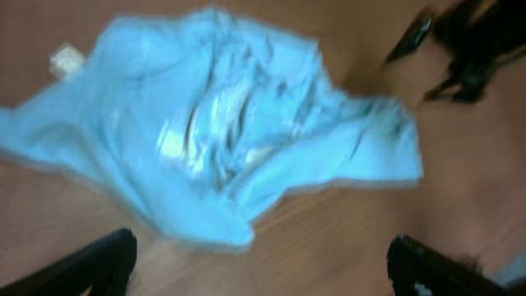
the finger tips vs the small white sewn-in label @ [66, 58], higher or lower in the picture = lower
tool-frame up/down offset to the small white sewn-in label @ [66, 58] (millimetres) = 32 up
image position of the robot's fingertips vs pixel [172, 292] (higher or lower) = higher
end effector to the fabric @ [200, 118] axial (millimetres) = 265
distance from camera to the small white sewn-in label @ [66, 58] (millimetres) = 301
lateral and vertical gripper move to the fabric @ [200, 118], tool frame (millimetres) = 84 to the left, 48 down
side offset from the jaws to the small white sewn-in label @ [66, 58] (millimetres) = 224 to the left
